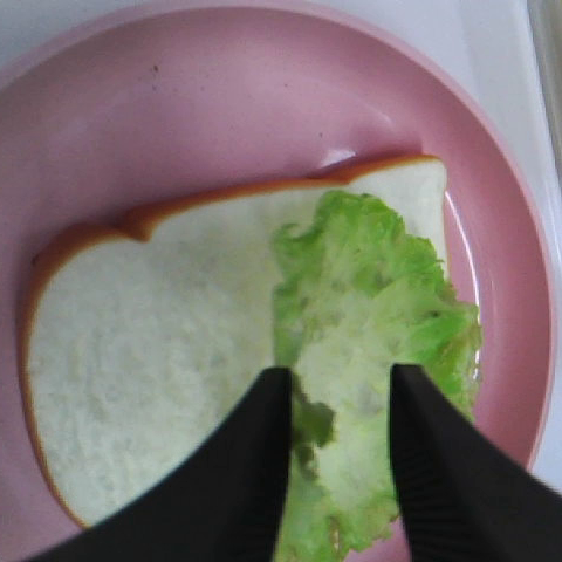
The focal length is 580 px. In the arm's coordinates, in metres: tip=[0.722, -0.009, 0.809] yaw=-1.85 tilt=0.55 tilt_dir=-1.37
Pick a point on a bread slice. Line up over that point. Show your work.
Bread slice: at (145, 338)
Where the gripper would land: (250, 348)
Error right in the picture ≈ -0.027 m
Error up in the picture ≈ 0.005 m
Picture right, in the arm's axes = (cos(yaw), sin(yaw)) = (cos(-1.85), sin(-1.85)) = (-0.276, -0.961)
Picture up, in the arm's axes = (-sin(yaw), cos(yaw)) = (0.961, -0.276)
Move = error right * picture right + error up * picture up = -0.027 * (-0.276, -0.961) + 0.005 * (0.961, -0.276) = (0.012, 0.025) m
Target = tip + move = (0.722, -0.009) + (0.012, 0.025) = (0.734, 0.016) m
Length of the move = sqrt(0.012^2 + 0.025^2) = 0.028 m
Lined up to begin with (within 0.02 m)? 0.028 >= 0.02, so no
